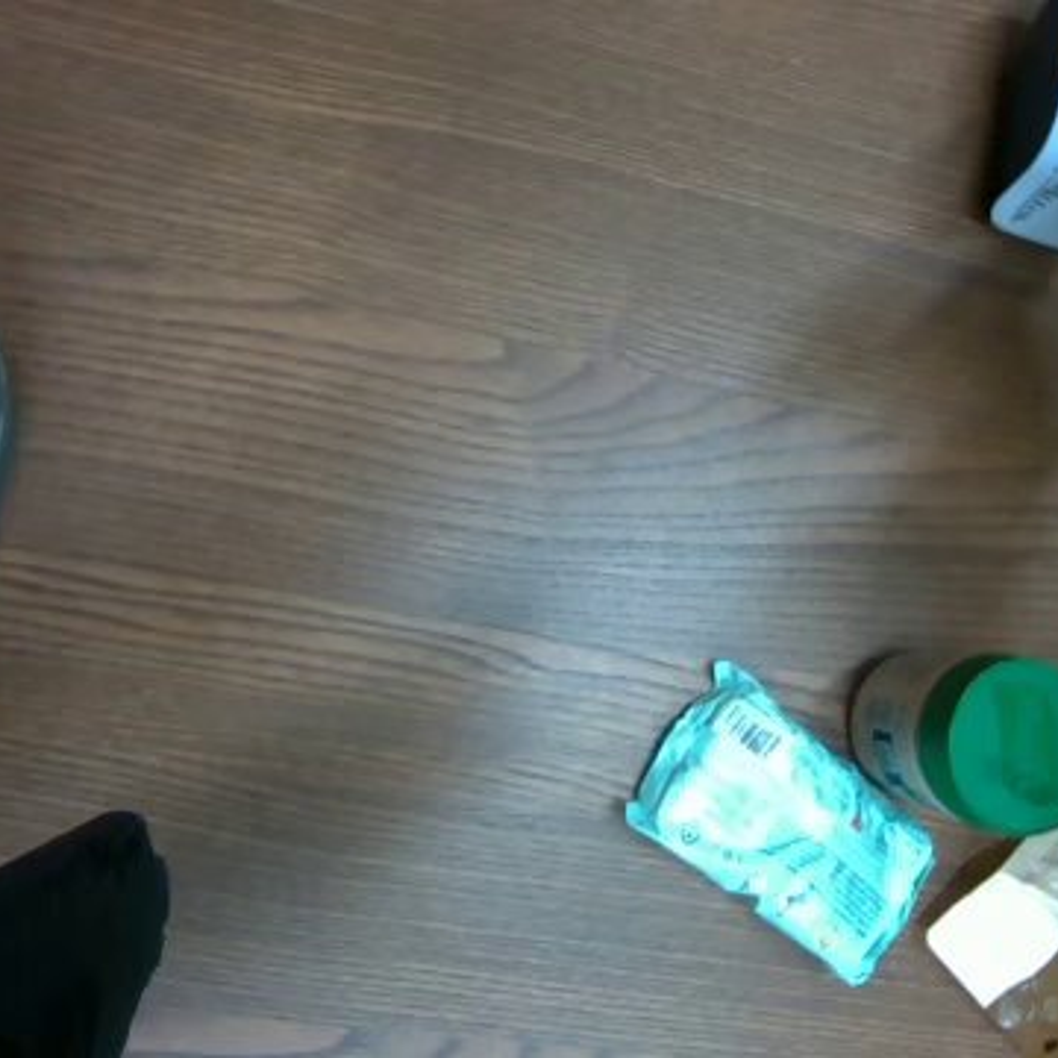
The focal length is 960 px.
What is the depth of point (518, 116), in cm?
42.5
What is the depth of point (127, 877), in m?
0.089
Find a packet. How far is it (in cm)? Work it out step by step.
Pixel: (753, 803)
Edges: (669, 734), (911, 910)
Apparent size = sqrt((911 - 669)^2 + (910 - 734)^2) = 299 px
True size ≈ 12.2 cm
Distance = focal length * true size / apparent size = 960 * 12.2 / 299 = 39.2 cm
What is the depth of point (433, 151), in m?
0.416
